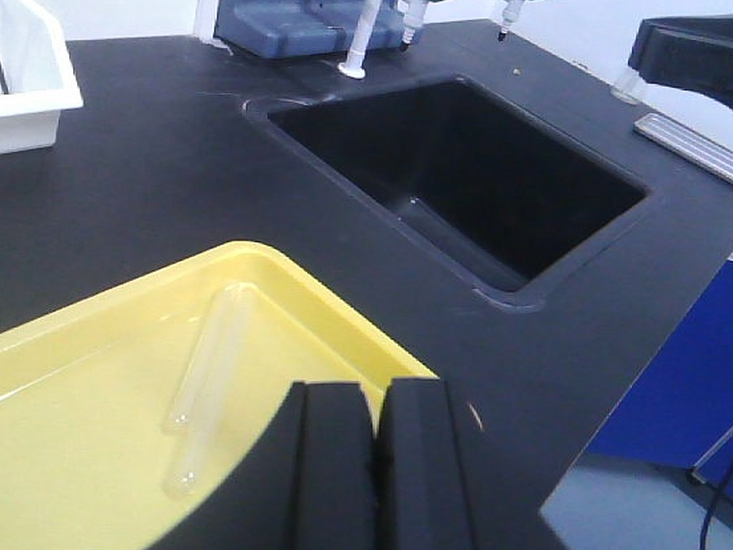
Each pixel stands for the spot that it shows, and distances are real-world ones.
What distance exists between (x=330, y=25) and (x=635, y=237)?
0.548 metres

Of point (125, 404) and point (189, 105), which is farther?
point (189, 105)

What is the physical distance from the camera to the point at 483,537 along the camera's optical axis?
8.5 cm

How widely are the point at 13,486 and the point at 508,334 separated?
42.5cm

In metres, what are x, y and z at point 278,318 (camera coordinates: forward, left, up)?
(0.546, 0.073, -0.036)

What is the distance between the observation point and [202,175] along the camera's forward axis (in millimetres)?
679

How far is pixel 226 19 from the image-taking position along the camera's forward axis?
3.043 feet

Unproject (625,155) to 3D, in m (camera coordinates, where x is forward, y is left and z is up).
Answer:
(1.113, -0.441, 0.204)

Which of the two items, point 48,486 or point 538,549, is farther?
point 48,486

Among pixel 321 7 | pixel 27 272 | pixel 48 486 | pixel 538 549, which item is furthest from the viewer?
pixel 321 7

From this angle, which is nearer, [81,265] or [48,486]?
[48,486]

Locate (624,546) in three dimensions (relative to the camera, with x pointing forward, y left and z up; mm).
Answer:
(1437, -558, -587)

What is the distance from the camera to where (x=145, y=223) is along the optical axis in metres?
0.592

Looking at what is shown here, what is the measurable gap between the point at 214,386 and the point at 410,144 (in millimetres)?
781

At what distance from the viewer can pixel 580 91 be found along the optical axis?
4.320 feet

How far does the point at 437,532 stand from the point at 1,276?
0.492 meters

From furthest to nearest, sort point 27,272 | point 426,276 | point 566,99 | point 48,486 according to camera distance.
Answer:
point 566,99
point 426,276
point 27,272
point 48,486

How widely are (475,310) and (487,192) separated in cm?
58.0

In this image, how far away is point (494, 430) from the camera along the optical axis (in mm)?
528

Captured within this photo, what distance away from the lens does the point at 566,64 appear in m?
1.435

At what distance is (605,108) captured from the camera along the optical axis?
4.200ft

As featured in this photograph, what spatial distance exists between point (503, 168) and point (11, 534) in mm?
960

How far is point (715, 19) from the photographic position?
286mm
